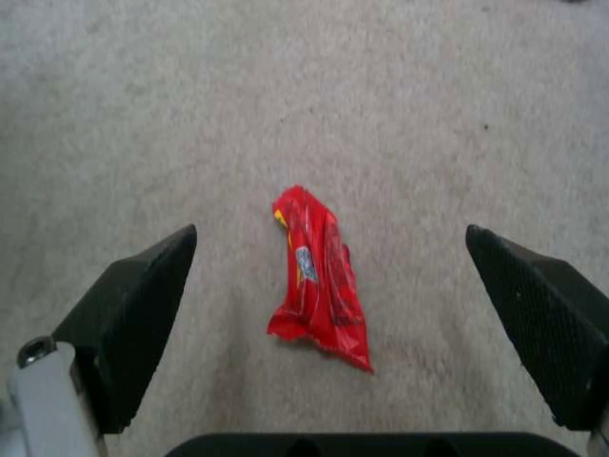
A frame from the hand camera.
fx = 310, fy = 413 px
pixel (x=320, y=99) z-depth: 0.213 m
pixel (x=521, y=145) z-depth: 0.221 m
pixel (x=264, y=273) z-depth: 0.170 m
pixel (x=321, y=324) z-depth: 0.157 m
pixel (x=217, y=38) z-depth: 0.220 m
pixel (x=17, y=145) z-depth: 0.177 m
